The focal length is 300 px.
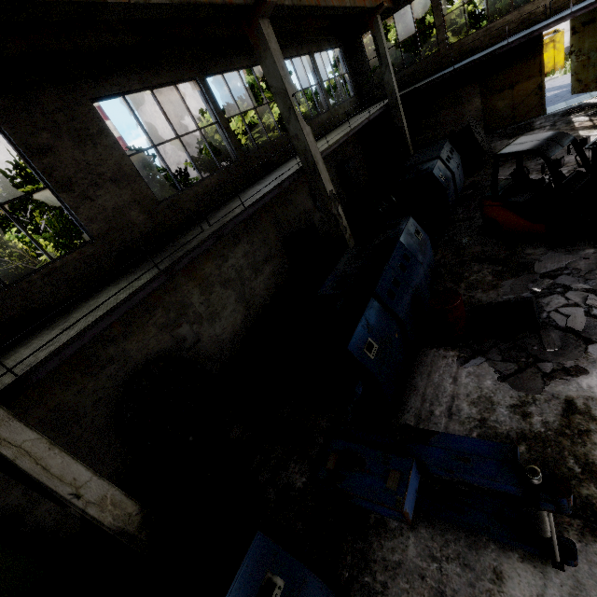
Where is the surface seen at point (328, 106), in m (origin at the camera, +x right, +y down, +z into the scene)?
(1.60, -10.10, 15.73)

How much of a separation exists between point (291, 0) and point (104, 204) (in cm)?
771

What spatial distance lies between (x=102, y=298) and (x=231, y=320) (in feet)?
14.6

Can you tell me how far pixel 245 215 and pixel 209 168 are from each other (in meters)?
17.2

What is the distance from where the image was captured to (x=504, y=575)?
3467 mm

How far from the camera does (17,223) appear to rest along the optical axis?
5.90 m

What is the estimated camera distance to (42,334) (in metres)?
5.46

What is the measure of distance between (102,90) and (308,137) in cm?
523

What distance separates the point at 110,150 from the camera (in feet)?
23.8

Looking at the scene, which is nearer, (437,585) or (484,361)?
(437,585)

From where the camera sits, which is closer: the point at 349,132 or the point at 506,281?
the point at 506,281

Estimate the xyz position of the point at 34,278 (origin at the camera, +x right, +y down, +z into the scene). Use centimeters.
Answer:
(-530, -40, 600)

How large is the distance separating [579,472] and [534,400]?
3.69 feet

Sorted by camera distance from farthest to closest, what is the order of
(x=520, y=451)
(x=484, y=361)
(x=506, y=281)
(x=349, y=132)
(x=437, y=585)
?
(x=349, y=132), (x=506, y=281), (x=484, y=361), (x=520, y=451), (x=437, y=585)

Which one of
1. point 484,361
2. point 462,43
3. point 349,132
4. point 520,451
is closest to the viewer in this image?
point 520,451

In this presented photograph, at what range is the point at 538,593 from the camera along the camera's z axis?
3.25 m

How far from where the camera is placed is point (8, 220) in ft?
46.6

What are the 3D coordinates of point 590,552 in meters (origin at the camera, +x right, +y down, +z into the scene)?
(3.26, 2.83, 3.32)

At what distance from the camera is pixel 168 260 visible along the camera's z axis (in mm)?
5965

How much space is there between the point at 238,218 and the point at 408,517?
252 inches

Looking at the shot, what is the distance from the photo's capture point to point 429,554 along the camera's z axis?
3887mm

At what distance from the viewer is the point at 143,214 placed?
778 centimetres

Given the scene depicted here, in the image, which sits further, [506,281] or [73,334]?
[506,281]
